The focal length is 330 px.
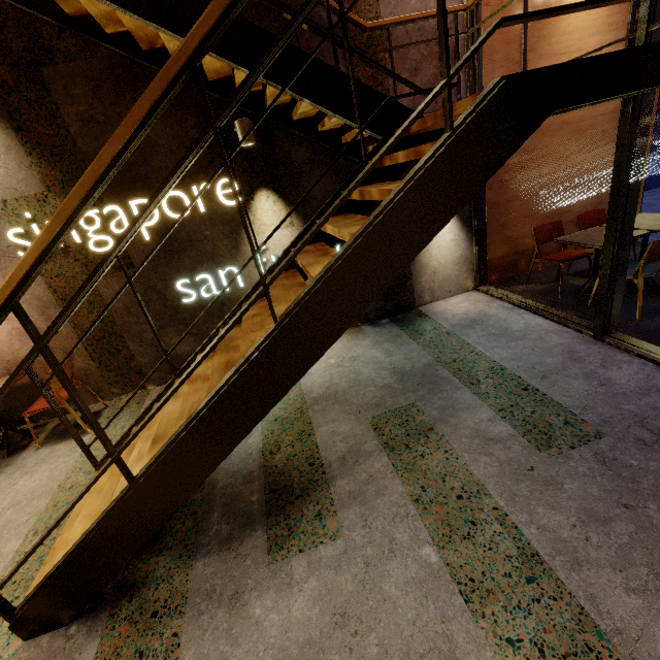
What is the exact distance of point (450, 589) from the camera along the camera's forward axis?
1.75 m

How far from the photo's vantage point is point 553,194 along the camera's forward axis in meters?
4.88

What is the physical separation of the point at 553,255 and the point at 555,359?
2.01 m

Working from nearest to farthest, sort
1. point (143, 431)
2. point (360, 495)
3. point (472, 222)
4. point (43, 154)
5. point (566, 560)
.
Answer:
1. point (566, 560)
2. point (360, 495)
3. point (143, 431)
4. point (43, 154)
5. point (472, 222)

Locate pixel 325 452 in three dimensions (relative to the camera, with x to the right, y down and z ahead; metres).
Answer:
(-0.04, 1.04, 2.81)

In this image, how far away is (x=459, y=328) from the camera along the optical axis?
420cm

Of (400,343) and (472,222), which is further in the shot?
(472,222)

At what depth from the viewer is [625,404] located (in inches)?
101

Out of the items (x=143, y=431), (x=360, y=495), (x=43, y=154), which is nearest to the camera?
(x=360, y=495)

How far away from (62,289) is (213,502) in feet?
10.5

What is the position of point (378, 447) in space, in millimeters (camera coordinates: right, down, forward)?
(406, 970, 2734)

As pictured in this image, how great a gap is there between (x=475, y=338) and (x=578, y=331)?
1013 mm

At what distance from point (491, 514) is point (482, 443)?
0.58 metres

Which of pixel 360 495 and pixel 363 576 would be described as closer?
pixel 363 576

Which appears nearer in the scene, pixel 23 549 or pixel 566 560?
pixel 566 560

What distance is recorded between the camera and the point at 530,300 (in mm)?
4324

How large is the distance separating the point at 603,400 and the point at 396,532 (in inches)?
78.8

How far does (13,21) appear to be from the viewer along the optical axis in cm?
303

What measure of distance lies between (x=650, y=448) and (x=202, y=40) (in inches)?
131

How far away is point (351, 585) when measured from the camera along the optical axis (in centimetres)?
187

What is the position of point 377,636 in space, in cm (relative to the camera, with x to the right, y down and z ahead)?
(24, 152, 164)

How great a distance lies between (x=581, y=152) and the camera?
15.5ft

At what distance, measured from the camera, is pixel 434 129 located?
254 cm
